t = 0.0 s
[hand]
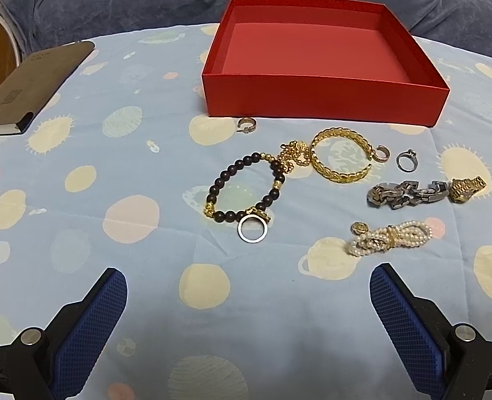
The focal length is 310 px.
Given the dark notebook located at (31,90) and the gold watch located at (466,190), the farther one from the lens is the dark notebook.
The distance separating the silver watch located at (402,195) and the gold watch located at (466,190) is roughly 7 centimetres.
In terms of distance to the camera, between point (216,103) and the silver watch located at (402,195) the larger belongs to point (216,103).
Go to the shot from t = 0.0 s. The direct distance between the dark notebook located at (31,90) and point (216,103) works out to 29 centimetres.
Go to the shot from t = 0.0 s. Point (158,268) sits 21 centimetres from the camera.
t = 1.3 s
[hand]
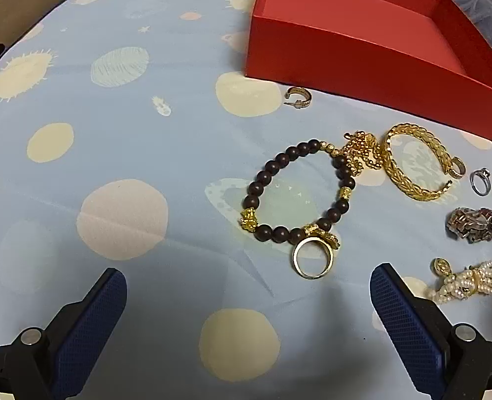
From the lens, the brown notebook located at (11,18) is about 21 centimetres away.
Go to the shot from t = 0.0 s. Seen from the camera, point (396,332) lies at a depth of 9 centimetres.
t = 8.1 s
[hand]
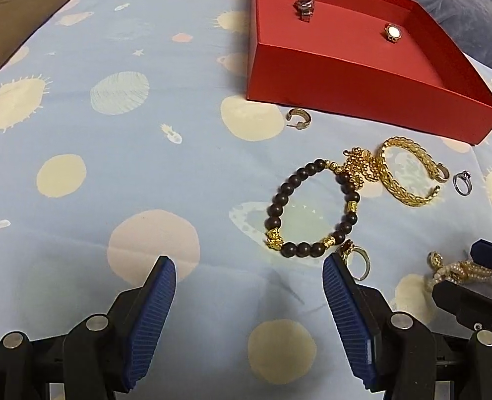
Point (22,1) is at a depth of 25 centimetres.
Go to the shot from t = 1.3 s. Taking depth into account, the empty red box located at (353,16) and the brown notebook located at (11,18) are 38 centimetres apart.
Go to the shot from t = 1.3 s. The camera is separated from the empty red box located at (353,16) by 28 centimetres.
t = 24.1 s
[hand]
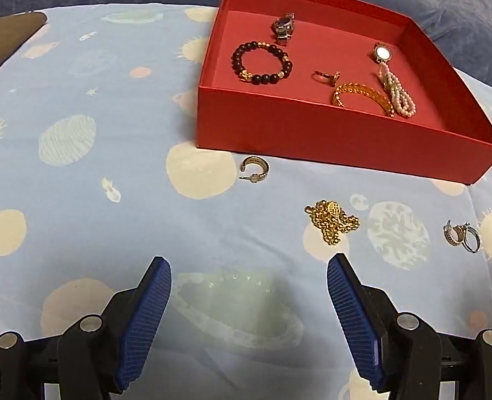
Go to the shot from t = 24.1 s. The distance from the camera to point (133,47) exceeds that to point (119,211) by 9 centimetres.
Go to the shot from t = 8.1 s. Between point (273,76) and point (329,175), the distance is 8 centimetres.
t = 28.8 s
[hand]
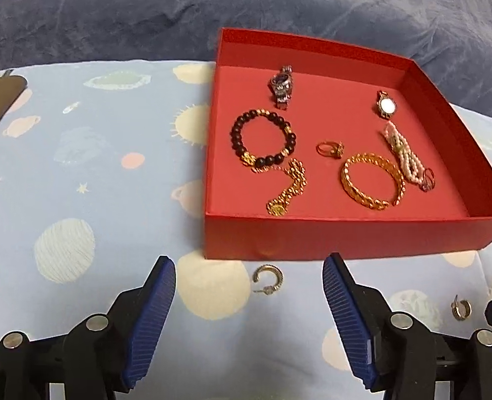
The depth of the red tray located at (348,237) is 17 centimetres.
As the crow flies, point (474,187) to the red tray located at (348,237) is 16 centimetres.
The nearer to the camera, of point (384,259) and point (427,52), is point (384,259).
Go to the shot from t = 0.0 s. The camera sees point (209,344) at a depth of 18 centimetres.
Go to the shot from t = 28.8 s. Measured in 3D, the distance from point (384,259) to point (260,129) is 15 centimetres.
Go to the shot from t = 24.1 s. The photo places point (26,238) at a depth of 15 centimetres.
